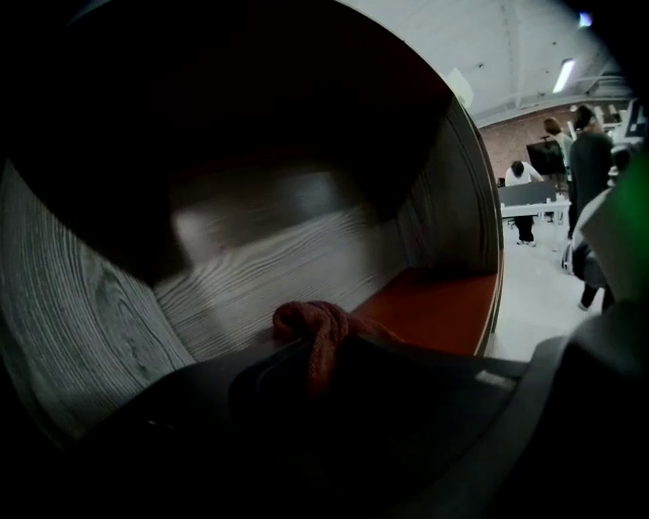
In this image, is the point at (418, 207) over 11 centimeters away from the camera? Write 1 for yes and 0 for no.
1
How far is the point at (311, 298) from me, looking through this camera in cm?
15.8
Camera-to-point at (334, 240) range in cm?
17.1
